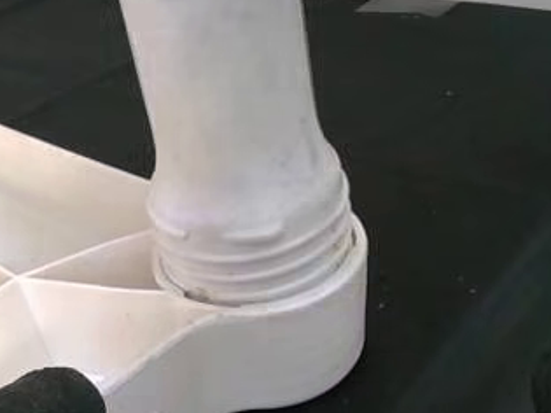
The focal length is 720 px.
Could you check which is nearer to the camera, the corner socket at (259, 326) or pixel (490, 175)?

corner socket at (259, 326)

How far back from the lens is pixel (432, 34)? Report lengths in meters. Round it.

0.46

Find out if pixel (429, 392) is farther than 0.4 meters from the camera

No

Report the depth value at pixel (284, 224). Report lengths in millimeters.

178

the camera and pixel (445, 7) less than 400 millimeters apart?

No

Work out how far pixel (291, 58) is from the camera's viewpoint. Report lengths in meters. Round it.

0.17

